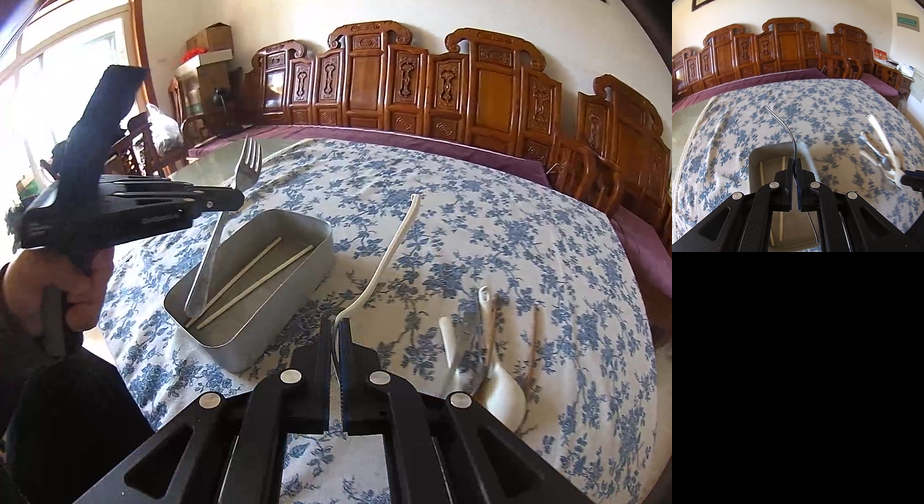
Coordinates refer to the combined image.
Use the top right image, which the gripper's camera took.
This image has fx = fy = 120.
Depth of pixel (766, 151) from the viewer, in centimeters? 25.2 cm
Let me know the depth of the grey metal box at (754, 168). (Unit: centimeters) 23.0 cm
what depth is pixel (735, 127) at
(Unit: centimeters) 36.7 cm
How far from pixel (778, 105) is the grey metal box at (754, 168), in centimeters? 28.7 cm
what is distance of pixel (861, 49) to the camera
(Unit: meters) 1.172 m
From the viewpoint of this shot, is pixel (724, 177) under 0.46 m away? yes
